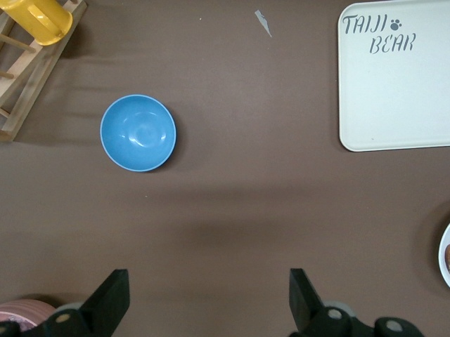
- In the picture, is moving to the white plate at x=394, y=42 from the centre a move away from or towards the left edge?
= away from
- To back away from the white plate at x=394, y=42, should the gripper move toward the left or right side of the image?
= left
